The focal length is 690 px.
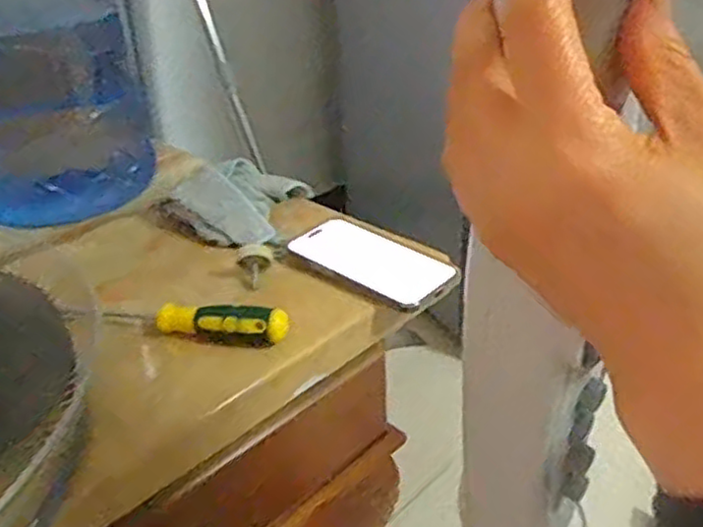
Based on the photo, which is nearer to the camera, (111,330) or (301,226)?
(111,330)

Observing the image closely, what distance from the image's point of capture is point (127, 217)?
0.712 meters

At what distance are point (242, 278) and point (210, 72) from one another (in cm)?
62.9

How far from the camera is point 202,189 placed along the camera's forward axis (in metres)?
0.688

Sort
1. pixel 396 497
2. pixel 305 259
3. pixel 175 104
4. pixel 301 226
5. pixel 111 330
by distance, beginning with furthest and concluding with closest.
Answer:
pixel 175 104 > pixel 396 497 > pixel 301 226 > pixel 305 259 > pixel 111 330

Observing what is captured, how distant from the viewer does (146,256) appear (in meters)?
0.656

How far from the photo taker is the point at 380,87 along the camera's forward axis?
1.382 m

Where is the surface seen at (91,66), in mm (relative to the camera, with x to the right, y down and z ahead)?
(-281, -214, 760)

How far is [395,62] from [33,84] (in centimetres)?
81.5

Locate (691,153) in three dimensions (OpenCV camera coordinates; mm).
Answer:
(89, -29, 179)

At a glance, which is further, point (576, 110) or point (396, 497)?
point (396, 497)

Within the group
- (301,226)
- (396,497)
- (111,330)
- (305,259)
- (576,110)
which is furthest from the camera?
(396,497)

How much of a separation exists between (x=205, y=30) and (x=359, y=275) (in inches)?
28.74

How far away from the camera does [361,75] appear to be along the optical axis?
1374 mm

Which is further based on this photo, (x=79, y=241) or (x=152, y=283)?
(x=79, y=241)

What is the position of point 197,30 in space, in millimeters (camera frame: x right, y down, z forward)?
(-248, -373, 1119)

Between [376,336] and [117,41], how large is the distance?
46.2 cm

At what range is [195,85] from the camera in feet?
3.638

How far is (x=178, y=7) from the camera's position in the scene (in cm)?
110.3

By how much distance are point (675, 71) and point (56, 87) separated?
0.696 meters

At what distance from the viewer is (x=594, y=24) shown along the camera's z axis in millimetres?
199

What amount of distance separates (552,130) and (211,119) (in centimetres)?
100.4

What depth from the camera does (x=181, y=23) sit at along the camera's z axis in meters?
1.099
